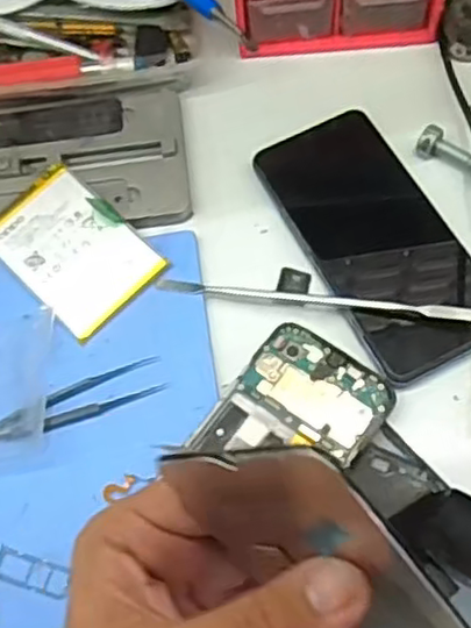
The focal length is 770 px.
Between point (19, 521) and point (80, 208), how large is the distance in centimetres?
17.2

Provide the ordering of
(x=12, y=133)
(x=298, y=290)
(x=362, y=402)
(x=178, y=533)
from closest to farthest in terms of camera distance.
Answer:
(x=178, y=533) < (x=362, y=402) < (x=298, y=290) < (x=12, y=133)

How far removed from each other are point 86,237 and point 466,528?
0.25m

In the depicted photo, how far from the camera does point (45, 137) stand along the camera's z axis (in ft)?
1.54

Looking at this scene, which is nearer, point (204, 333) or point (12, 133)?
point (204, 333)

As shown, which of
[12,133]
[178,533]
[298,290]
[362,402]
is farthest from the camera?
[12,133]

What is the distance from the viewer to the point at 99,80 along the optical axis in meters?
0.47

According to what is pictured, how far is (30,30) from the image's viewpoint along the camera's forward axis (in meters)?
0.48

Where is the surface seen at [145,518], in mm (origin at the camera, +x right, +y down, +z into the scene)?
(-28, 64, 241)

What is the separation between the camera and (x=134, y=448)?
39.0cm

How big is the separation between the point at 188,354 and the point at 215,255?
62mm

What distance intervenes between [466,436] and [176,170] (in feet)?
0.72

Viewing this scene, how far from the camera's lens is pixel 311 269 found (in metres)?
0.43

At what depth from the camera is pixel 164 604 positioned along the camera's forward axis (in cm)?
22.6

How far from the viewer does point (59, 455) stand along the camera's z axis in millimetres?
389

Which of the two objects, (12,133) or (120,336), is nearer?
(120,336)

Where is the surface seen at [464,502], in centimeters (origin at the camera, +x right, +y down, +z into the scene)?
(10.7, 8.8, 35.4)

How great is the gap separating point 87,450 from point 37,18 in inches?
10.94

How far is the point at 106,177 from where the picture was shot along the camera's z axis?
0.45 m

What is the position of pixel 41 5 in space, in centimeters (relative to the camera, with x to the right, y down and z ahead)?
(-12.0, -19.1, 49.2)

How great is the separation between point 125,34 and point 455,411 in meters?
0.31

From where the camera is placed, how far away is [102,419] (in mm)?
395
